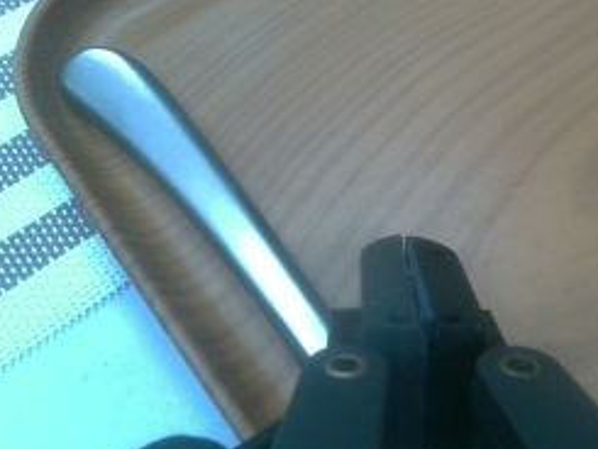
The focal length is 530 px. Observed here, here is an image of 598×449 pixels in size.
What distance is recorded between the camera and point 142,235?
120mm

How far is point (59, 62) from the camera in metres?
0.134

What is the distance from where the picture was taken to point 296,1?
0.142 metres

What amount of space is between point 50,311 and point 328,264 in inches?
2.45

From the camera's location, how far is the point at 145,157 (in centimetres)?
12.7

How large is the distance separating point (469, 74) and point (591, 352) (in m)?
0.073

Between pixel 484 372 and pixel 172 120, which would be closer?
pixel 484 372

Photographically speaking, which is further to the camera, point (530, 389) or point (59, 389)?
point (59, 389)

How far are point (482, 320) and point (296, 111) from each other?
7.4cm

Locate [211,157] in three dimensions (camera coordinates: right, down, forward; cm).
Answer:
(-2.0, -1.5, 12.6)

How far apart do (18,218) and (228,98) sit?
56mm

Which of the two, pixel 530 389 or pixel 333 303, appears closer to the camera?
pixel 530 389

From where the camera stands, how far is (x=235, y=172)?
0.416ft

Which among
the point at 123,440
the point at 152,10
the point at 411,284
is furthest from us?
the point at 152,10

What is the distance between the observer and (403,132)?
0.418 ft

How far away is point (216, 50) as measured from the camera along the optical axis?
5.43 inches

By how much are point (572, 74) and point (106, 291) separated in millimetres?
125

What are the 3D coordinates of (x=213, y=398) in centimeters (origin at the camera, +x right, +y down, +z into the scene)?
(-1.4, 2.9, 8.7)

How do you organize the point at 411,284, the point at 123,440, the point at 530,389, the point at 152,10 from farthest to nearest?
the point at 152,10 > the point at 123,440 > the point at 411,284 > the point at 530,389

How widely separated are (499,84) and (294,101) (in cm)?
5.2

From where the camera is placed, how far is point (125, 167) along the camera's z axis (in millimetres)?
129

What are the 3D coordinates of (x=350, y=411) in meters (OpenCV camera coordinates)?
(0.006, 0.022, 0.061)

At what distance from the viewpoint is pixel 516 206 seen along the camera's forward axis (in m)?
0.119
